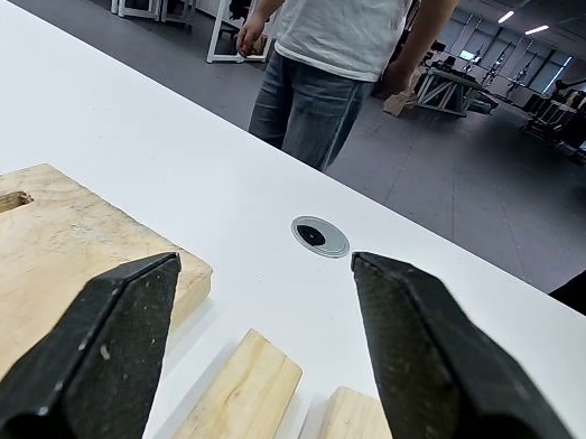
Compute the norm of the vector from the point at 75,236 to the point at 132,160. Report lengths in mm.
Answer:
Around 148 mm.
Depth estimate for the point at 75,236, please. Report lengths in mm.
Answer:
Around 178 mm.
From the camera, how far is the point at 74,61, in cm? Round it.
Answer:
Around 44 cm.
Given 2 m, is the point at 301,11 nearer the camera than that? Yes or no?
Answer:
Yes.
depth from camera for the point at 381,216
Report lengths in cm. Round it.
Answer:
Around 40 cm.
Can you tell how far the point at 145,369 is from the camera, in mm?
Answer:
Around 74 mm.
